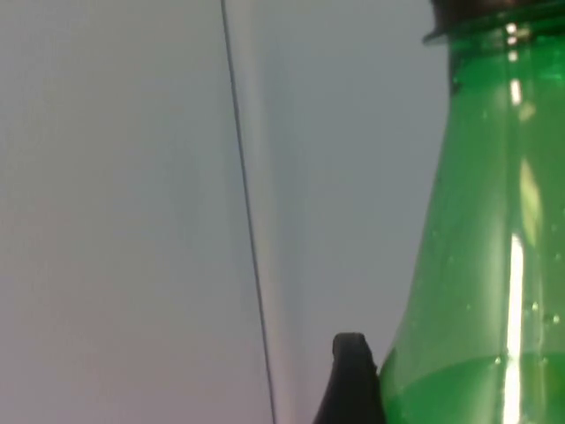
Relative to the camera, pixel [419, 66] sits at a depth of 0.419 metres.
The actual distance between pixel [291, 241] and pixel [193, 291] is close to 0.078 metres.
Between pixel [291, 241] and pixel [79, 39], the object deeper in the scene is pixel [291, 241].
Relative to the camera, pixel [355, 161] sits at a depth of 0.398 metres.
Pixel [193, 291] has a depth from the camera of 0.341 metres.
The actual distance between pixel [355, 161] and pixel [310, 263] is close to 0.082 metres.
